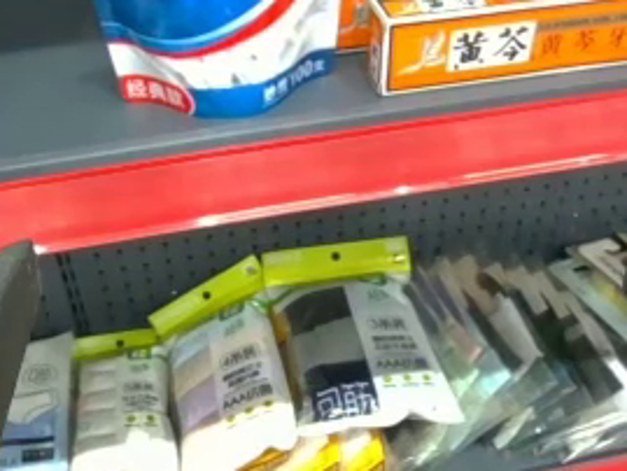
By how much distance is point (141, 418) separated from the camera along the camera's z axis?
2.325 feet

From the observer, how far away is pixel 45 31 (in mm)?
519

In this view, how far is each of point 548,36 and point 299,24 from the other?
139 mm

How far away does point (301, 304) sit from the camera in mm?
750

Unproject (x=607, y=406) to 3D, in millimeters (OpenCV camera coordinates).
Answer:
(271, 162, 730)

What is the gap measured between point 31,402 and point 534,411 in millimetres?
478

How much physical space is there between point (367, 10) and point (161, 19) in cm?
12.2

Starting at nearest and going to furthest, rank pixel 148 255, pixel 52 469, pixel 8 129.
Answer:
pixel 8 129, pixel 52 469, pixel 148 255

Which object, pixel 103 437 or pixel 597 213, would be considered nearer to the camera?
pixel 103 437

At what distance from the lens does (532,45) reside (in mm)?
444

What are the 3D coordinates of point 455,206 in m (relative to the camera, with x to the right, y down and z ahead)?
(0.151, -0.030, 0.868)

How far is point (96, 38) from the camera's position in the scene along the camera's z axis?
50.9 centimetres

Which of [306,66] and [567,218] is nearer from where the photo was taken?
[306,66]

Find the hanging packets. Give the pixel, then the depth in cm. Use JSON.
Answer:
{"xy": [273, 378], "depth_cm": 69.9}

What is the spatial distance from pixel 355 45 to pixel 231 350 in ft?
1.184

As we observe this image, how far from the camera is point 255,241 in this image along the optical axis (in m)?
0.823

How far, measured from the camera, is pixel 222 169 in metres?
0.406

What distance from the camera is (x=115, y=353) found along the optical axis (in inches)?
31.19
